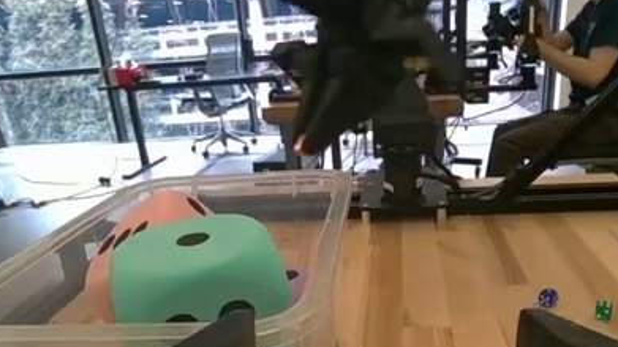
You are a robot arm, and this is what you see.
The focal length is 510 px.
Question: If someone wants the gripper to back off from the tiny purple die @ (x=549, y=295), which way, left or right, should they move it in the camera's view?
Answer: left

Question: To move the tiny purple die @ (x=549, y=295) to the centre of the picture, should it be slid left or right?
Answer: left

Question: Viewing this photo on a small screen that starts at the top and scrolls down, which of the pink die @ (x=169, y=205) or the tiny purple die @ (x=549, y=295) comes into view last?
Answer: the tiny purple die

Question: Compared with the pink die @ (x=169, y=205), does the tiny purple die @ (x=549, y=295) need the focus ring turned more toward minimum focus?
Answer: no

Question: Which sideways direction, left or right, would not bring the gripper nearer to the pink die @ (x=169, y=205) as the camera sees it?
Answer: right

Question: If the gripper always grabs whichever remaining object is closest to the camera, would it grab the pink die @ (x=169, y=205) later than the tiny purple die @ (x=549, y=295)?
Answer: no

